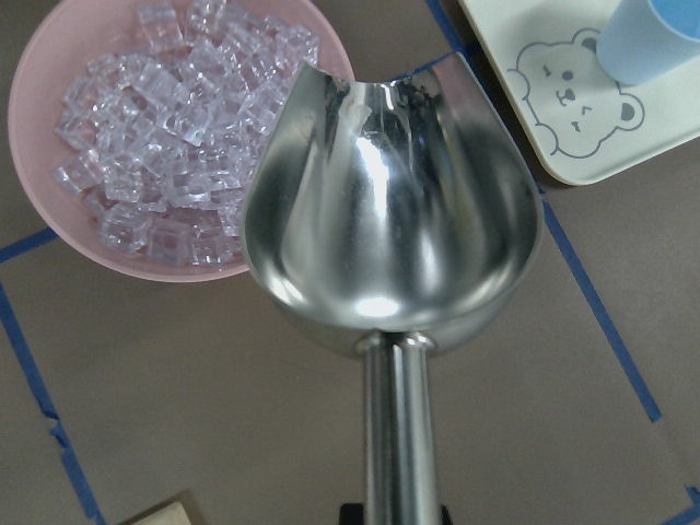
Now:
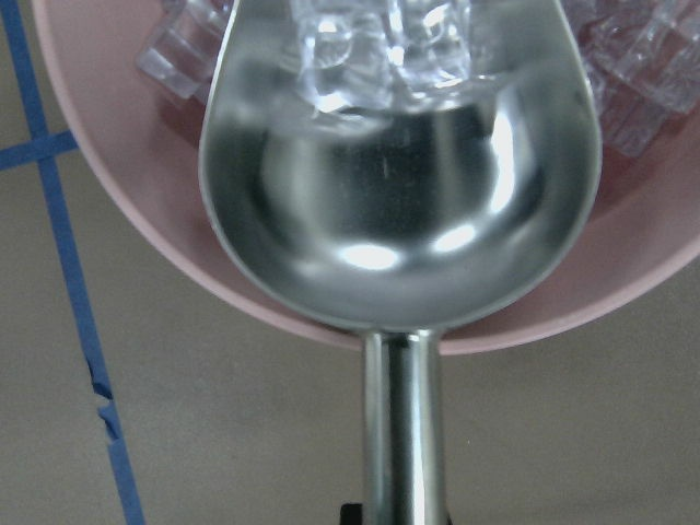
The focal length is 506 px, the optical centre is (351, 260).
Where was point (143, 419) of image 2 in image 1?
[84, 426]
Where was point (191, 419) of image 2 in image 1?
[118, 415]
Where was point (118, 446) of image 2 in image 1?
[68, 452]
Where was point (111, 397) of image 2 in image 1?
[57, 418]
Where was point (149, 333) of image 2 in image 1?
[79, 365]
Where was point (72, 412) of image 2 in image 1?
[29, 438]
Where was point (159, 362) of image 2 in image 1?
[89, 383]
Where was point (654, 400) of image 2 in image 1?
hidden
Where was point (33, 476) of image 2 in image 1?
[3, 496]
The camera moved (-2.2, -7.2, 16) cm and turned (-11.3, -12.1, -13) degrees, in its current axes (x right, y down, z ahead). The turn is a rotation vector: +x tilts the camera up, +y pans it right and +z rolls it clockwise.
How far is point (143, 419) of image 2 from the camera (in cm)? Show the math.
In image 1: (84, 426)
Lens distortion: small
Corrected for the turn = (84, 426) rotated by (11.3, 12.1, 13) degrees = (198, 267)
Parallax in y = 267 − 419 = -152 px
Pixels from centre = 267 − 260 = 7 px
Depth = (focal length × move down − pixels from centre × move ahead) / parallax = (506 × (-7.2) − 7 × 16) / (-152) = (-3643.2 − 112) / (-152) = -3755.2 / (-152) = 24.7 cm
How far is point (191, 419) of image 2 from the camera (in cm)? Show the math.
In image 1: (118, 415)
Lens distortion: small
Corrected for the turn = (118, 415) rotated by (11.3, 12.1, 13) degrees = (227, 265)
Parallax in y = 265 − 419 = -154 px
Pixels from centre = 265 − 260 = 5 px
Depth = (focal length × move down − pixels from centre × move ahead) / parallax = (506 × (-7.2) − 5 × 16) / (-154) = (-3643.2 − 80) / (-154) = -3723.2 / (-154) = 24.2 cm
